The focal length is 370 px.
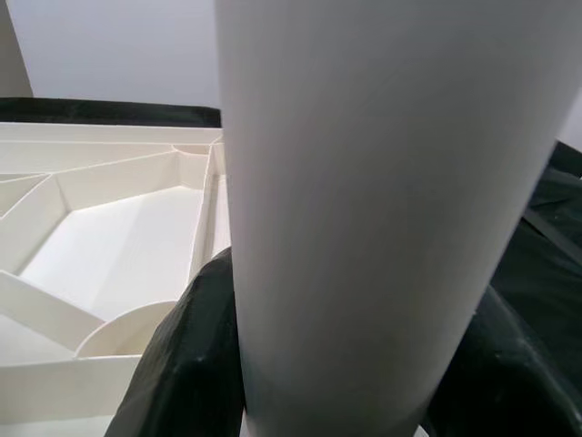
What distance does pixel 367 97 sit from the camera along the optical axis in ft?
0.15

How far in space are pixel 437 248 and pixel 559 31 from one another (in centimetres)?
3.1

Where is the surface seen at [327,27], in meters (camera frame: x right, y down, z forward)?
(0.004, -0.022, 0.043)

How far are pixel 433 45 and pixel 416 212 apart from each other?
0.02m

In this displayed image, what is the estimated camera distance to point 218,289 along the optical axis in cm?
6.4

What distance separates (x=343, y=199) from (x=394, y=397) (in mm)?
31

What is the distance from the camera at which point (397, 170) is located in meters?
0.05

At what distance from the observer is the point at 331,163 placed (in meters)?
0.05

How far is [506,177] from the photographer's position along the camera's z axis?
0.05 m

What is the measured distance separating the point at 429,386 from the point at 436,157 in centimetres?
3.6

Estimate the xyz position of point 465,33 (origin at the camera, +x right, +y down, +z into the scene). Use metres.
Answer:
(0.020, -0.021, 0.042)

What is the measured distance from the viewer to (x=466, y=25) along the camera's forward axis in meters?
0.04

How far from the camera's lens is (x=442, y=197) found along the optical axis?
2.01 inches

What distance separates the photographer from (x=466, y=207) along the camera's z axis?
0.172 feet

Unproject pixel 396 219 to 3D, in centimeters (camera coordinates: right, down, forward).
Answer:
(1.5, 0.1, 5.3)

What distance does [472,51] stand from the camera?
43 mm
